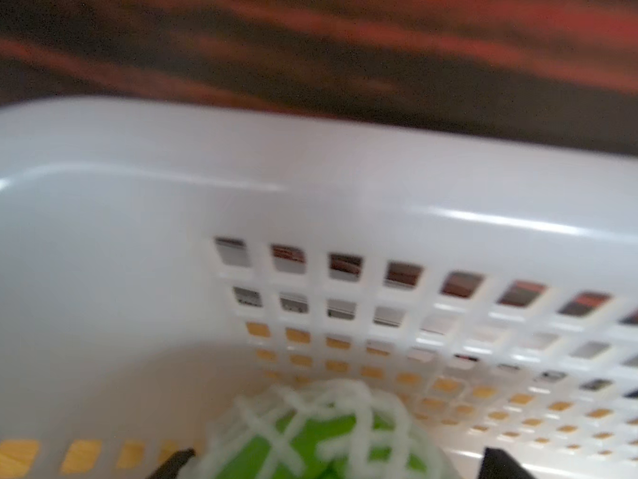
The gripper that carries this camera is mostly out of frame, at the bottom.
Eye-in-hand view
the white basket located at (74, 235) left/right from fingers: left 0.05 meters
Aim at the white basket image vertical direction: up
